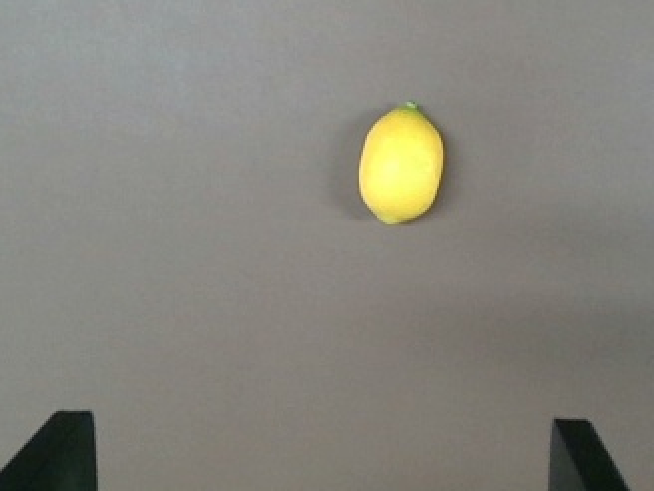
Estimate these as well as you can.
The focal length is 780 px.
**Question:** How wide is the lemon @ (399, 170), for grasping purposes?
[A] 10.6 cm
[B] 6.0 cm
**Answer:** [B]

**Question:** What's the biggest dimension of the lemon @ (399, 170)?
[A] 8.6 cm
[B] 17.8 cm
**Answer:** [A]

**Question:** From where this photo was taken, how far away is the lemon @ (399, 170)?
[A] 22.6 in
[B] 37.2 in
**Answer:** [A]

